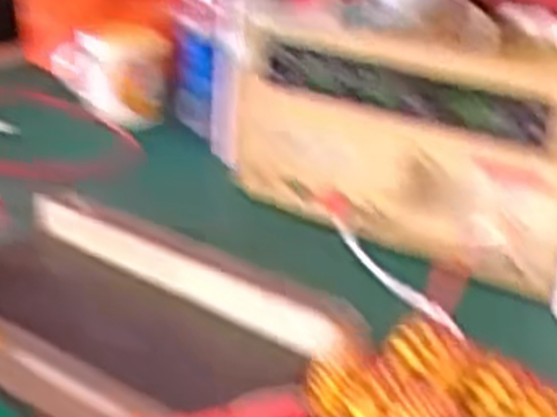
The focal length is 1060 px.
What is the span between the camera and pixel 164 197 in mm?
1028

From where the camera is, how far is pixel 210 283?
0.72 metres

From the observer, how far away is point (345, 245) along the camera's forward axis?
844 mm

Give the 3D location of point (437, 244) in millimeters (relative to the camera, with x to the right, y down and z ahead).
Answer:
(121, 27, 814)

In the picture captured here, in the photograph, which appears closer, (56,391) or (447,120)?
(56,391)

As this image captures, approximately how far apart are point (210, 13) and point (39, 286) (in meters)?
0.42

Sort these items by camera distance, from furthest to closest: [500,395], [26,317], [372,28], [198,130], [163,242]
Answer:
[198,130] > [372,28] > [163,242] > [26,317] > [500,395]

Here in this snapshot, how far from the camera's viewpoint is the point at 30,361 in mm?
625

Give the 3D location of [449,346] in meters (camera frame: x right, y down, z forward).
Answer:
(0.096, 0.078, 0.602)

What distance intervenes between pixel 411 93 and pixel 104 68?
1.242 ft

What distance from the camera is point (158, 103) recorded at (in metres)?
1.09

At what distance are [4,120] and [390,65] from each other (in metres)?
0.42

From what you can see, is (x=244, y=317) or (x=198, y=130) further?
(x=198, y=130)

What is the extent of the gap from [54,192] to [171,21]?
14.77 inches

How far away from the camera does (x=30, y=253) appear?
79.4cm

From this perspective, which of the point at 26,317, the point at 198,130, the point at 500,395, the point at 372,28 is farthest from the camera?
the point at 198,130

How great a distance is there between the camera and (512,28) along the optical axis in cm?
81.4

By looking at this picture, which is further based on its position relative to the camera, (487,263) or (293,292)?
(487,263)

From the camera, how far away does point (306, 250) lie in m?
0.87

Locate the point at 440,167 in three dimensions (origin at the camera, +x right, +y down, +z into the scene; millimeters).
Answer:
(121, -30, 804)

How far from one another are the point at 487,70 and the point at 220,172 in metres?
0.31

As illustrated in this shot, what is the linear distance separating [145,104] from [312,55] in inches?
11.26

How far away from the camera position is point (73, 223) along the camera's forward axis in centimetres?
79.5
